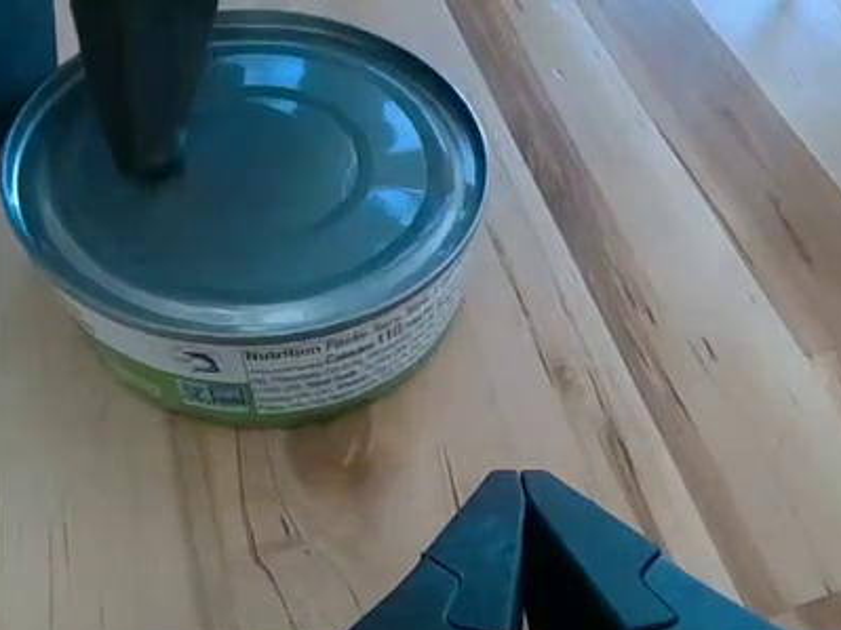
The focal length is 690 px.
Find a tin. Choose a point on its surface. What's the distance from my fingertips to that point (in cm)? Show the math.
Where the fingertips would meet: at (530, 498), depth ≈ 10.9 cm
Tin: at (249, 211), depth ≈ 13.0 cm
Ahead = object depth − fingertip depth = 13.0 − 10.9 = 2.1 cm
Right of the fingertips ≈ -5.1 cm
Down from the fingertips ≈ -5.1 cm
Straight-line distance = √(ahead² + right² + down²) = √(2.1² + (-5.1)² + (-5.1)²) = 7.5 cm
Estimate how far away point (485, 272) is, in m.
0.16
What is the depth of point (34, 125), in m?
0.13
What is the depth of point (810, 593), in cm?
12.9
